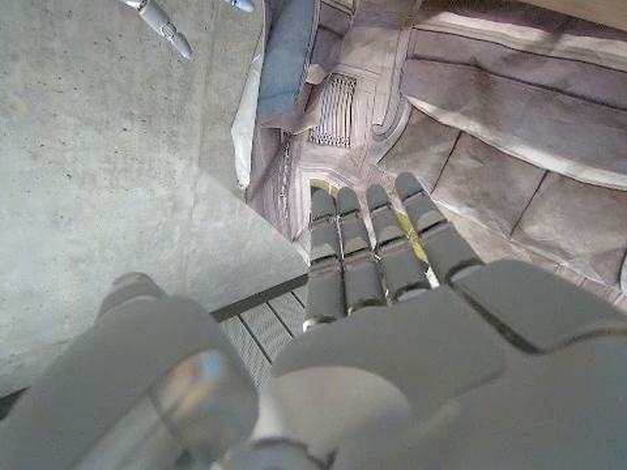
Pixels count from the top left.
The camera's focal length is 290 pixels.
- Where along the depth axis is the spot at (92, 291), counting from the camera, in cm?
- I'd say 113.5 cm.
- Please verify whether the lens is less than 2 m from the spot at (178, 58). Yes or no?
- Yes
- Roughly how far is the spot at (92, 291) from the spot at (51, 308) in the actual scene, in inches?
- ~4.4 in
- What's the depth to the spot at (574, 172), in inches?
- It's roughly 19.7 in from the lens.
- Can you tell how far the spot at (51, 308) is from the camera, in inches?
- Maybe 42.2 in.
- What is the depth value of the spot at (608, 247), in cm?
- Depth: 47.7 cm.
